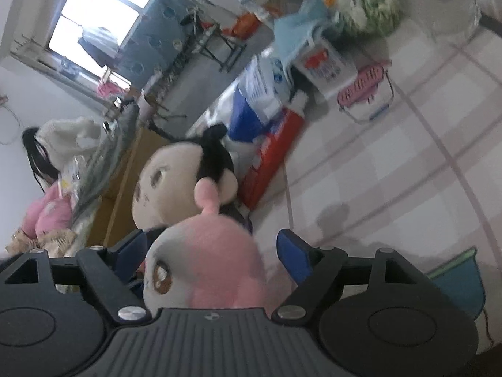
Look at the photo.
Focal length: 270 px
Operator: Before I go further, how long is the red toothpaste tube at (x=283, y=132)?
Robot: 0.141 m
Operator: In this image, is the red toothpaste tube at (x=283, y=132) narrower than 0.046 m? Reply YES or NO.
Robot: YES
Operator: Compute the depth of the plush at (x=163, y=191) in camera coordinates.
Robot: 0.280 m
Operator: i need the depth for the red toothpaste tube at (x=283, y=132)
Robot: 0.284 m
